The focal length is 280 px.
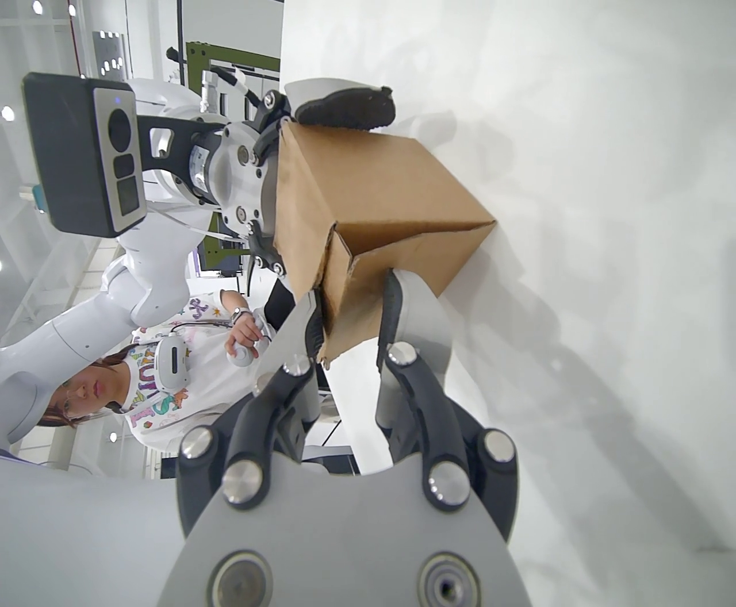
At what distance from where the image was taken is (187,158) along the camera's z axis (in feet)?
0.638

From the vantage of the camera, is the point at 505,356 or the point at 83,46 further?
the point at 83,46

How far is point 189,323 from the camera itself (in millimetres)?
776

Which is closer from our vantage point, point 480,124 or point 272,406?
point 272,406

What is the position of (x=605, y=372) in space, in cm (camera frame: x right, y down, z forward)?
(8.5, 3.2, 9.1)

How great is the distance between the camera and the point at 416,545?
0.046 meters

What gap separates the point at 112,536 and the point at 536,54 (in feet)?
1.866

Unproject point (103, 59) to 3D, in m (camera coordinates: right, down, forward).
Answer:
(-3.794, -3.224, 3.539)

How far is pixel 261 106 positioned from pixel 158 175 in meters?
0.130

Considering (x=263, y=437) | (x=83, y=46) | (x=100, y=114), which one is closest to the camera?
(x=263, y=437)

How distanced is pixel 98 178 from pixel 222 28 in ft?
4.382

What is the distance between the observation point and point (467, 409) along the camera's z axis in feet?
0.506

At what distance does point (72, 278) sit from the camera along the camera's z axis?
3.749 metres

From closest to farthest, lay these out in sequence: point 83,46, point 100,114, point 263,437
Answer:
point 263,437
point 100,114
point 83,46

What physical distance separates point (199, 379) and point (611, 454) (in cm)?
85.0

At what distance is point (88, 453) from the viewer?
10.276 feet

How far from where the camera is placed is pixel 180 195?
222mm

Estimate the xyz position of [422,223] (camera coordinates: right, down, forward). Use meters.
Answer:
(0.023, -0.024, 0.110)

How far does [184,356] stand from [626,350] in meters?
0.881

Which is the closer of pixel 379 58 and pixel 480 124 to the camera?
pixel 480 124

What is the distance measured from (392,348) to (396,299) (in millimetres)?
20

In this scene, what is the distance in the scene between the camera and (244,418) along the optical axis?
0.069 m

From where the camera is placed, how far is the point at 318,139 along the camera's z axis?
0.422ft
